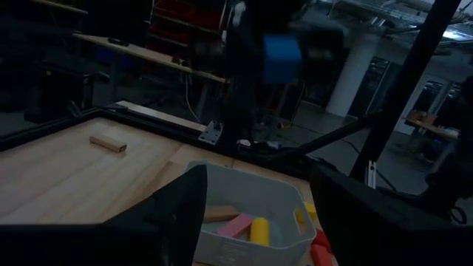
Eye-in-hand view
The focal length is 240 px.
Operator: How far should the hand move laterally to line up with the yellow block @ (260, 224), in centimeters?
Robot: Right: 2.5 cm.
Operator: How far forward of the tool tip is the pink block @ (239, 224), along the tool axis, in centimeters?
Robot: About 21.2 cm.
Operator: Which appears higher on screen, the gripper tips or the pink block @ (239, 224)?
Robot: The gripper tips.
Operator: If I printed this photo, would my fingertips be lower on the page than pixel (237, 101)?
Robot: Yes.
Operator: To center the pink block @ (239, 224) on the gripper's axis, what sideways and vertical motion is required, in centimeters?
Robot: Left: 1.0 cm / down: 20.9 cm.
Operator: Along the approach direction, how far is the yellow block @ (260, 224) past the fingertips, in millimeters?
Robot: About 215 mm.
